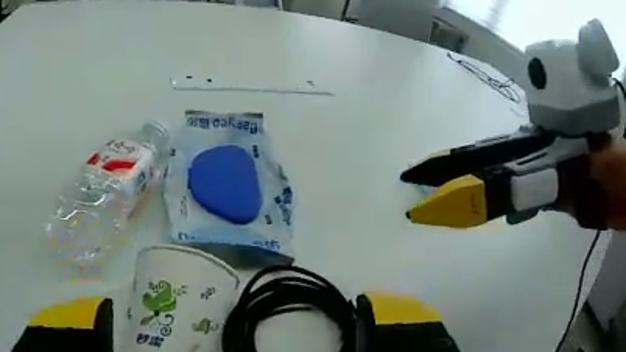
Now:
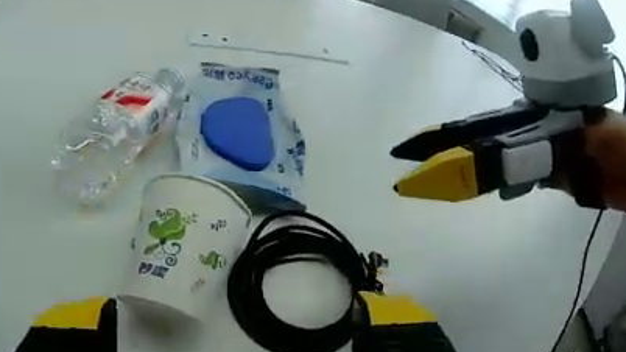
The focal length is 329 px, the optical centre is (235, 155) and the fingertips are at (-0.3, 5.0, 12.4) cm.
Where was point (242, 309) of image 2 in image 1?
out of view
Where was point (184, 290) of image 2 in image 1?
out of view
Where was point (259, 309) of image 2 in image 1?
out of view
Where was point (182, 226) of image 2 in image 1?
[174, 298]
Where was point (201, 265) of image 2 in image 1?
[194, 332]
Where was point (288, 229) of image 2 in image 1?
[278, 281]
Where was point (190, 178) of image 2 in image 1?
[179, 249]
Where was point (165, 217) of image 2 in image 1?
[158, 290]
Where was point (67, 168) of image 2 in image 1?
[59, 234]
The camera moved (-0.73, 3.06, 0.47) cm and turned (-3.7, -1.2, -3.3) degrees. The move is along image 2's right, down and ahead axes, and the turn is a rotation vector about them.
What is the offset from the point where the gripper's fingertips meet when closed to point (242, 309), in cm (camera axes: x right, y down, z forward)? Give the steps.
Same point in image 1: out of view, so can't triangulate
Depth by eye ~ 20.3 cm
Right of the camera ~ 0.5 cm
Down from the camera ~ 10.3 cm
From the fingertips = (right, down, depth) - fingertips = (0.5, 10.3, 20.3) - (-0.3, 5.0, 12.4) = (0.8, 5.3, 7.9) cm
Between the fingers? no
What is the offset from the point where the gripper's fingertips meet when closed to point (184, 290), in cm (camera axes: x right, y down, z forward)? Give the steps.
Same point in image 1: out of view, so can't triangulate
Depth by eye ~ 15.9 cm
Right of the camera ~ -2.6 cm
Down from the camera ~ 7.0 cm
From the fingertips = (right, down, depth) - fingertips = (-2.6, 7.0, 15.9) - (-0.3, 5.0, 12.4) = (-2.3, 2.0, 3.5) cm
Between the fingers? no
